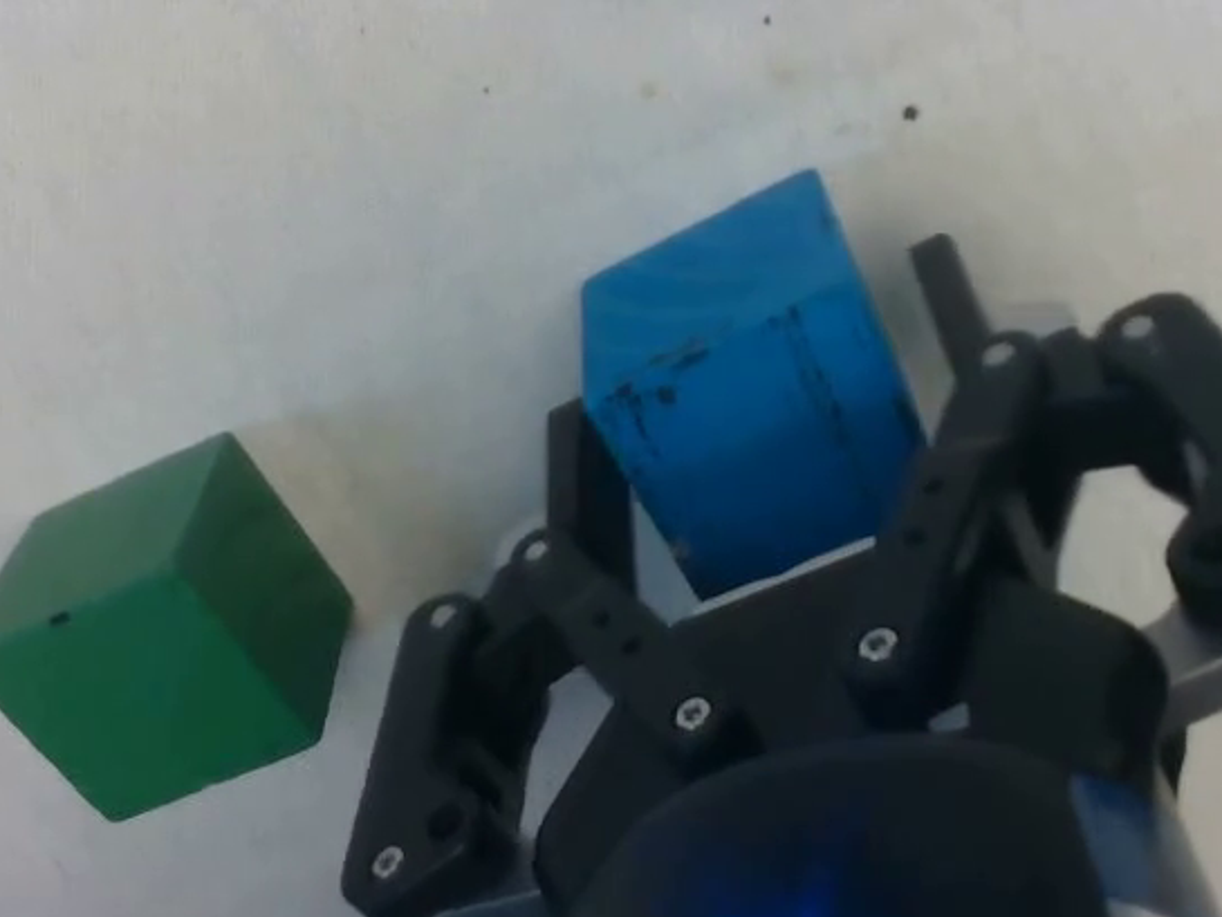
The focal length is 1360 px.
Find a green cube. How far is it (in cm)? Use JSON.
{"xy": [155, 637], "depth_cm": 25.2}
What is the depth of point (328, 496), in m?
0.29
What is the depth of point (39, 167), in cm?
25.4
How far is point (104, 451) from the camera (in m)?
0.29
